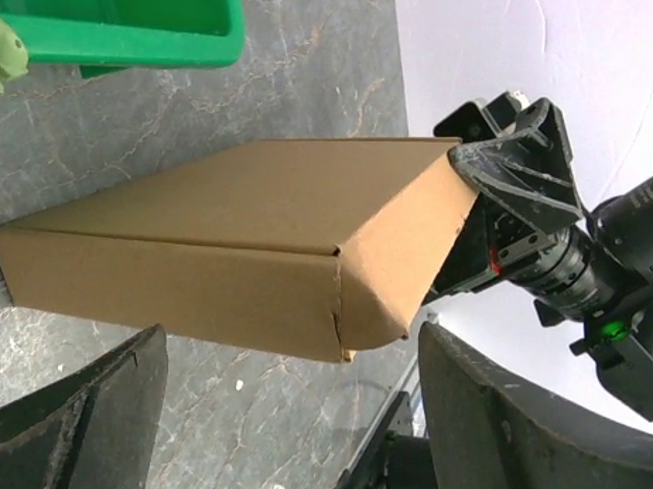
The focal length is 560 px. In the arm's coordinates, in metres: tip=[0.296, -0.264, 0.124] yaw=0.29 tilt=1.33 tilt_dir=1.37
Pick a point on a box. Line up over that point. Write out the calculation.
Box: pixel (304, 249)
Going straight down, the gripper lands at: (6, 342)
Offset right in the image: about 0.002 m
Offset up in the image: about 0.024 m
Image right, in the arm's axes = (cos(yaw), sin(yaw)) = (cos(0.29), sin(0.29)) = (0.958, 0.286)
Image up, in the arm's axes = (-sin(yaw), cos(yaw)) = (-0.286, 0.958)
Move = offset right * image right + offset up * image up = 0.002 * (0.958, 0.286) + 0.024 * (-0.286, 0.958) = (-0.005, 0.024) m
Target = tip + move = (0.296, -0.264) + (-0.005, 0.024) = (0.291, -0.240) m
Distance to move = sqrt((-0.005)^2 + 0.024^2) = 0.025 m
Lined up before the move (within 0.02 m)? 0.025 >= 0.02, so no
